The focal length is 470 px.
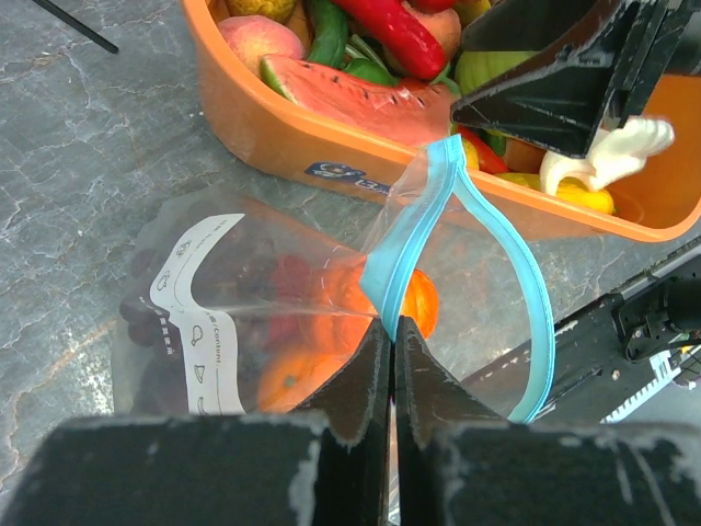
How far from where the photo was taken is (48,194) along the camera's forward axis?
33.7cm

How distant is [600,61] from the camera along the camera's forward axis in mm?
202

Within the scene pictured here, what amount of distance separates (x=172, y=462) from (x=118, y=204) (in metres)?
0.355

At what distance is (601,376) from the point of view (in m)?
0.490

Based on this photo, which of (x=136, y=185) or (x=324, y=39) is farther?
(x=136, y=185)

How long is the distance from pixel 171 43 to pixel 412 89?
0.617 ft

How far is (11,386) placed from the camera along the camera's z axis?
321 mm

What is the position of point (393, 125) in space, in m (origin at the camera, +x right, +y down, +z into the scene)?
(0.029, -0.089, 0.306)

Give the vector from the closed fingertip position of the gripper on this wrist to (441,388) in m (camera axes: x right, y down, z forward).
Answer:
(0.004, 0.004, -0.061)

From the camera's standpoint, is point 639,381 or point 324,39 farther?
point 639,381

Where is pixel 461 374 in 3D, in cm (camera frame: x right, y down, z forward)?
(10.5, 10.4, 43.5)

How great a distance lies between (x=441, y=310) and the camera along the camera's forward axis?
432 mm

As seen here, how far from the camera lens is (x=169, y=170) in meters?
0.363

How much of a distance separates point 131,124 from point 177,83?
0.152 feet

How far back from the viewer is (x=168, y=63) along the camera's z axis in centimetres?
36.9

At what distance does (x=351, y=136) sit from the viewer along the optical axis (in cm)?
23.6

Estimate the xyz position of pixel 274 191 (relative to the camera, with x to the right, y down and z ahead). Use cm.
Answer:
(-6.0, -5.8, 38.9)

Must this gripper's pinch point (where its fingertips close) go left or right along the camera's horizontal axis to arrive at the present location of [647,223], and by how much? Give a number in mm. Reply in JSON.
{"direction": "right", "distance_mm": 218}

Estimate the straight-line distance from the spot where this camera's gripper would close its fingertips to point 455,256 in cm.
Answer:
30.7

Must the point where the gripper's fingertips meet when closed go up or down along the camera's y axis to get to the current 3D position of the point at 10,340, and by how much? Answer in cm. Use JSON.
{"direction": "down", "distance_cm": 3.0}

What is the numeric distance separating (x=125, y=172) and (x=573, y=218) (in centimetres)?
31.1

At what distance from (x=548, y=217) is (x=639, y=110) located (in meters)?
0.092

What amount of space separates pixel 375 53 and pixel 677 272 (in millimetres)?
464

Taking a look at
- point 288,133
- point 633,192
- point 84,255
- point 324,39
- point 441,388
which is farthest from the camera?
point 633,192

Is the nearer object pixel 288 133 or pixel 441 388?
pixel 441 388

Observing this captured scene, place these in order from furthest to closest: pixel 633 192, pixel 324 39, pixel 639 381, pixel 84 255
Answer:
pixel 639 381 → pixel 633 192 → pixel 84 255 → pixel 324 39

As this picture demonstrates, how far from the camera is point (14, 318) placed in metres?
0.324
